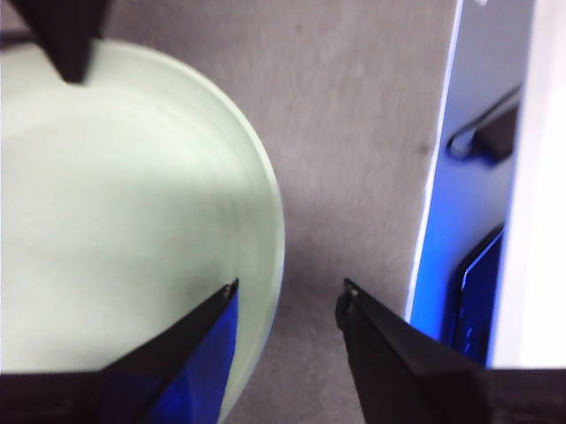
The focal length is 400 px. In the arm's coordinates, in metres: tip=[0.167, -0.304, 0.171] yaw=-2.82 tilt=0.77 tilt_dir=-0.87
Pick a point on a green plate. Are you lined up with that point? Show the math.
Green plate: at (142, 200)
Spot straight below the gripper: (375, 335)
Gap right in the image ≈ -0.092 m
Gap up in the image ≈ 0.061 m
Image right, in the arm's axes = (cos(yaw), sin(yaw)) = (cos(-2.82), sin(-2.82)) = (-0.949, -0.316)
Image up, in the arm's axes = (-sin(yaw), cos(yaw)) = (0.316, -0.949)
Move = gap right × image right + gap up × image up = -0.092 × (-0.949, -0.316) + 0.061 × (0.316, -0.949) = (0.107, -0.029) m
Goal = tip + move = (0.167, -0.304) + (0.107, -0.029) = (0.274, -0.333) m
Distance to move = √(0.107² + (-0.029)²) = 0.111 m
Lined up (within 0.02 m)? 0.111 ≥ 0.02, so no
